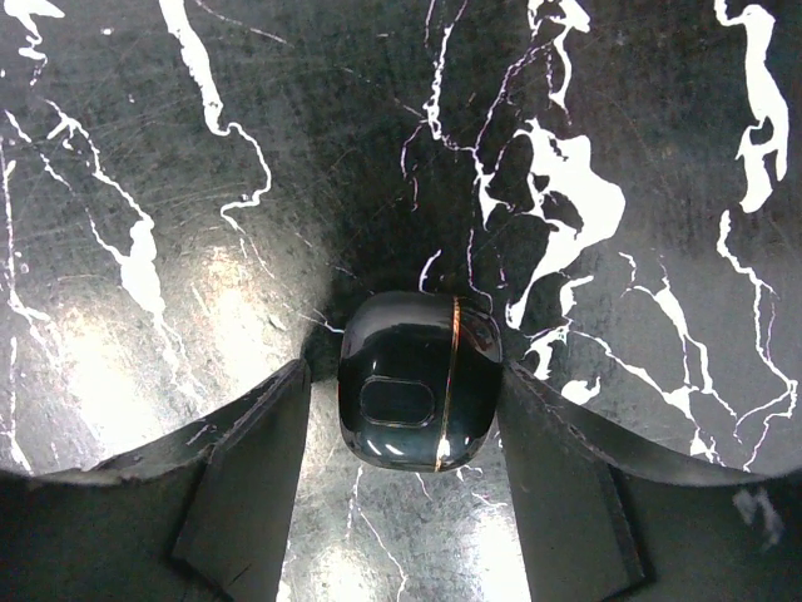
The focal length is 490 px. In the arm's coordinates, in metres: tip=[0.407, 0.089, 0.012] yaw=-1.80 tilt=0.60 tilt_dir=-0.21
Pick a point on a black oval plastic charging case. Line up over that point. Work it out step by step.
Black oval plastic charging case: pixel (419, 376)
Going straight down, the gripper lands at: (400, 370)
Gap right in the picture ≈ 0.005 m
Gap up in the picture ≈ 0.007 m
Picture right, in the arm's axes = (cos(yaw), sin(yaw)) = (cos(-1.80), sin(-1.80)) = (-0.227, -0.974)
Picture up, in the arm's axes = (-sin(yaw), cos(yaw)) = (0.974, -0.227)
Move = gap right × picture right + gap up × picture up = 0.005 × (-0.227, -0.974) + 0.007 × (0.974, -0.227) = (0.006, -0.006) m
Goal = tip + move = (0.407, 0.089) + (0.006, -0.006) = (0.413, 0.083) m
Distance to move = √(0.006² + (-0.006)²) = 0.008 m
Lined up before the move (within 0.02 m)? 0.008 < 0.02, so yes
